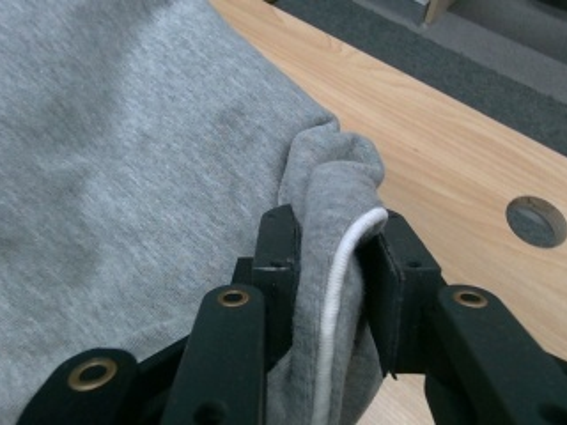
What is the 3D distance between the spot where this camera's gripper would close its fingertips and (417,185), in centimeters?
24.1

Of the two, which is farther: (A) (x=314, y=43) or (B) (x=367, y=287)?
(A) (x=314, y=43)

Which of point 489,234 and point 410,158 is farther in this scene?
point 410,158

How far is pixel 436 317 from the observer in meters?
0.067

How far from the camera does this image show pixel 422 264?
7.4 centimetres

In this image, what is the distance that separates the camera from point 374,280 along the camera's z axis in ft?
0.274

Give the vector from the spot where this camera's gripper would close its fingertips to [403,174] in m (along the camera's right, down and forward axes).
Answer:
(0.092, -0.042, 0.221)

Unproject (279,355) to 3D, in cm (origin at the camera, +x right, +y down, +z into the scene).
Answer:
(-0.1, 2.9, 7.9)

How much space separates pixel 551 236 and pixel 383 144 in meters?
0.159

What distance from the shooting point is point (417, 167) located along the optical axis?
0.337m

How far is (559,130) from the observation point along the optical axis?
1.140 m

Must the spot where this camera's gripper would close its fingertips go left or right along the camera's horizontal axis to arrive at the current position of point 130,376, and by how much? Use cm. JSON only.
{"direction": "left", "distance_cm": 3.5}

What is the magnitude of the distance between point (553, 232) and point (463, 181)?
0.082 meters

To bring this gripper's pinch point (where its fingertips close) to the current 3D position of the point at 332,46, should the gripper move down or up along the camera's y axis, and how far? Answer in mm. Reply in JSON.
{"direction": "up", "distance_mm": 192}

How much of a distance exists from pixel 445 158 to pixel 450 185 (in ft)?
0.097

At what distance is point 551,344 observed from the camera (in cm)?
25.8

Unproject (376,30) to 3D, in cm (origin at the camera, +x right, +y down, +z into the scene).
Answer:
(34.3, -66.8, 139.6)

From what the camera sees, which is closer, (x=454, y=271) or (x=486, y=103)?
(x=454, y=271)

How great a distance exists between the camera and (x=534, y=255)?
0.963ft

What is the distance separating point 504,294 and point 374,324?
0.802 ft

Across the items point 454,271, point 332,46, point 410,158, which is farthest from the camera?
point 332,46

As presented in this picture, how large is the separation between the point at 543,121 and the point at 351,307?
1.371 metres

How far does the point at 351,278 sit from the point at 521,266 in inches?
10.54

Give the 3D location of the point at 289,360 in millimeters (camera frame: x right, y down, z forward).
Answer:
(1, 30, 78)

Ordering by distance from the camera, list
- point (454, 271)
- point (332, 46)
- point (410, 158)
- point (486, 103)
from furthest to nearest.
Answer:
point (486, 103) > point (332, 46) > point (410, 158) > point (454, 271)

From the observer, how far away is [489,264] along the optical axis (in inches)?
11.37

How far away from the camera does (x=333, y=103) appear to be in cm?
37.7
